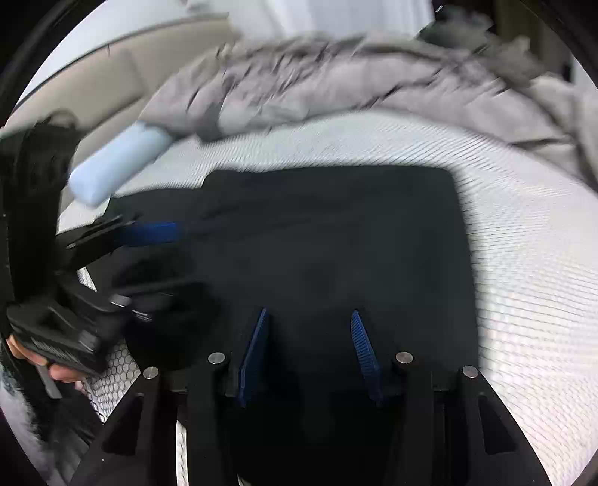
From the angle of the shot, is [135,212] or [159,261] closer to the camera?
[159,261]

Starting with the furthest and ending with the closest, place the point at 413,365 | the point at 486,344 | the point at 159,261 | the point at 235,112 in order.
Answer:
the point at 235,112
the point at 159,261
the point at 486,344
the point at 413,365

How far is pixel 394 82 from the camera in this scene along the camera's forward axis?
1.268ft

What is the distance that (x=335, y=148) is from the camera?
13.17 inches

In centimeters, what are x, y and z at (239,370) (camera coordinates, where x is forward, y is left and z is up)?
(7.0, 2.3, -3.8)

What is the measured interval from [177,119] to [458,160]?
780 mm

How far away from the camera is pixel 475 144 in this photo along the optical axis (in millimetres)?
292

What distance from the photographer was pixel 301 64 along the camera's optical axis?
0.523 m

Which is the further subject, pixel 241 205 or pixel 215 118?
pixel 215 118

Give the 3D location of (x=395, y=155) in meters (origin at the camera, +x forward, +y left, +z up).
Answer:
(0.288, -0.127, 0.147)

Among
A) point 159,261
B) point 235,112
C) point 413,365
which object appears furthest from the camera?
point 235,112

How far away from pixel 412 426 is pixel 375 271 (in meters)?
0.108

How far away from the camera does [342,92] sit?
1.418 ft

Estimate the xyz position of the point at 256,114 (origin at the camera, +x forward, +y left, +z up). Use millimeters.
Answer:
(466, 118, 345)

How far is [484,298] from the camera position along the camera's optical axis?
13.8cm

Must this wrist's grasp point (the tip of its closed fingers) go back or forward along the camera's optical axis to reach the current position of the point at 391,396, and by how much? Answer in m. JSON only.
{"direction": "back", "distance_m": 0.071}

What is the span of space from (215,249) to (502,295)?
24.4 cm

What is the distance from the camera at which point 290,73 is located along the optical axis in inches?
20.12

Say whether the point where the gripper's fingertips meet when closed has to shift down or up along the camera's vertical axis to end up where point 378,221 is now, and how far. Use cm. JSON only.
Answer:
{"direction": "up", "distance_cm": 6.6}

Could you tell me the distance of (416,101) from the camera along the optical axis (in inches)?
14.59

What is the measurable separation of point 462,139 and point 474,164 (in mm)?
99

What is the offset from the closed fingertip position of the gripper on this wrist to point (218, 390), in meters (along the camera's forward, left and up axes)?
(-0.068, 0.029, -0.006)

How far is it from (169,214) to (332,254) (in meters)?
0.206

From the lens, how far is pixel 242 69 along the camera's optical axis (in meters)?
0.527

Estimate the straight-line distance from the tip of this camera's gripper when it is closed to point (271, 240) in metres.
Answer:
0.076

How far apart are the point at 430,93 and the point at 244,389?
0.568m

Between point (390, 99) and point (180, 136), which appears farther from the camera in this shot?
point (180, 136)
